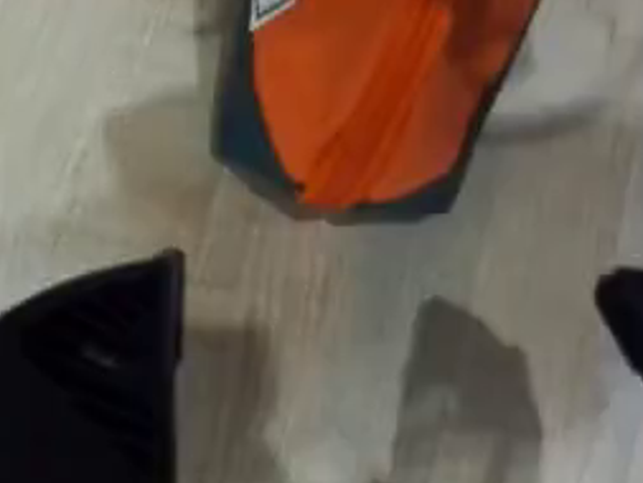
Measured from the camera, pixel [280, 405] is 283 millimetres away.
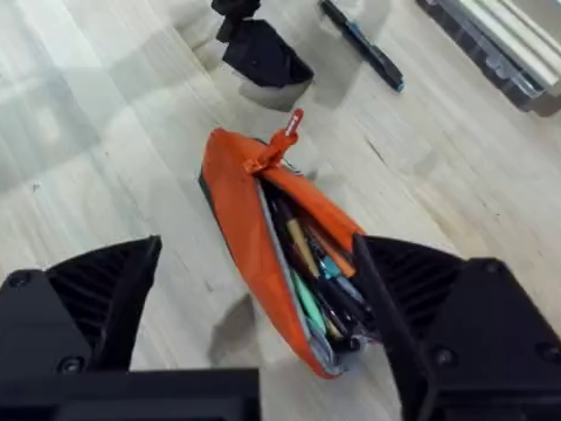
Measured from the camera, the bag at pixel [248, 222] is 350 millimetres away.
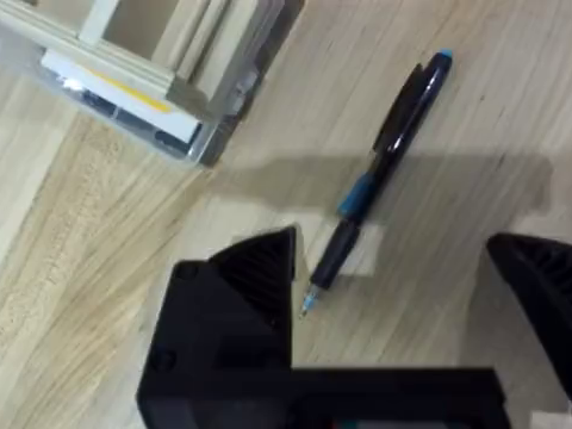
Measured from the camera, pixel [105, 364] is 241 millimetres away.
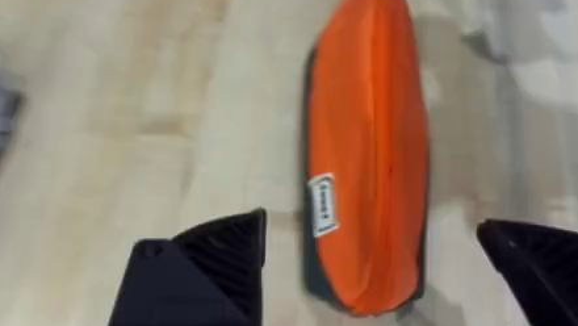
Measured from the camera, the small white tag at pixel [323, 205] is 288 millimetres away.
